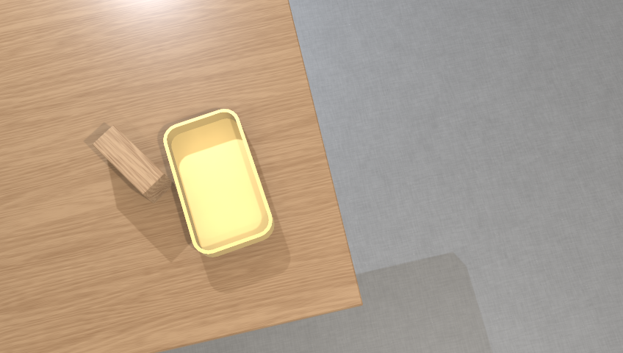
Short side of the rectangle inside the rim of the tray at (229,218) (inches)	4.8
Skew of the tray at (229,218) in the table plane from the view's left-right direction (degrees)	71
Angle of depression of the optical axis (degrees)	73
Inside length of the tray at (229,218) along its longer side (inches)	8.7
